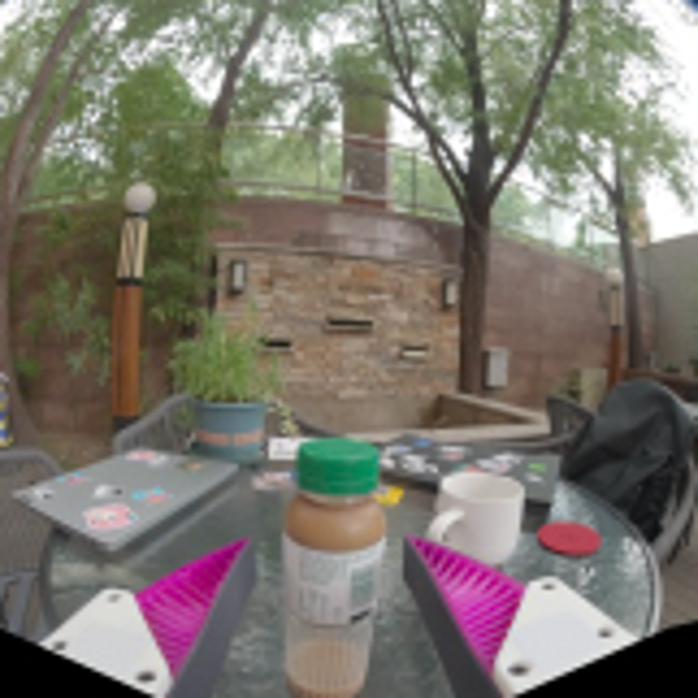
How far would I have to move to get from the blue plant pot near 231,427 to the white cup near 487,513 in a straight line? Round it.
46 cm
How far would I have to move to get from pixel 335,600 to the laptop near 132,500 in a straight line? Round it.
37 cm
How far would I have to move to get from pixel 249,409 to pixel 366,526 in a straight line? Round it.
50 cm
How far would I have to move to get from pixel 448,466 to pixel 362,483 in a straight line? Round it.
51 cm
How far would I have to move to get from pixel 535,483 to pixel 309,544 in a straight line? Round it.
50 cm
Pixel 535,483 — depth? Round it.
53 cm
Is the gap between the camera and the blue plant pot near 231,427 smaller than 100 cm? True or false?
True
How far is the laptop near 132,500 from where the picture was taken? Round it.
40 cm
